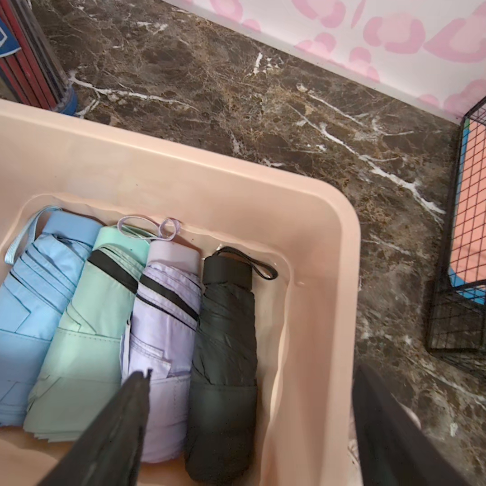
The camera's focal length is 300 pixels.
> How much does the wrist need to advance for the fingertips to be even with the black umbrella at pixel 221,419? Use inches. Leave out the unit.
3.0
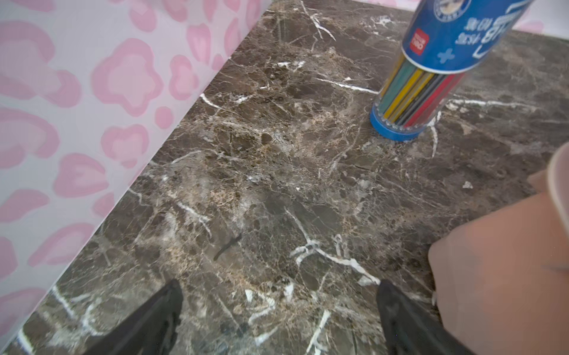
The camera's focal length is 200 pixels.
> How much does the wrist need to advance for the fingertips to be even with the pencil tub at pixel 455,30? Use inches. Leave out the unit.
4.3
